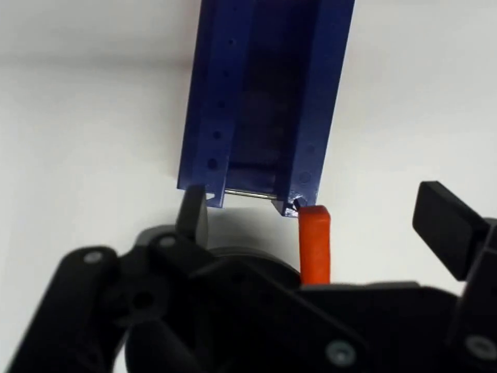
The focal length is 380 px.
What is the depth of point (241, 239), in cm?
39.9
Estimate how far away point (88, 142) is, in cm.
36.2
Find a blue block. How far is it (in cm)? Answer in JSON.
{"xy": [268, 103], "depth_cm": 34.5}
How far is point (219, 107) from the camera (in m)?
0.289
